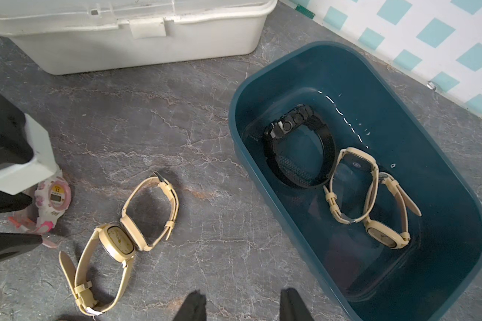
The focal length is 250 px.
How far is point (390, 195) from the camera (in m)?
0.287
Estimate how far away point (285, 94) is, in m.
0.299
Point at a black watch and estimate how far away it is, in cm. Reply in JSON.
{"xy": [302, 116], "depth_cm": 25.2}
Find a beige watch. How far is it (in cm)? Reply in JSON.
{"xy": [121, 238], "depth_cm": 22.6}
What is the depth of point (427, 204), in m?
0.268
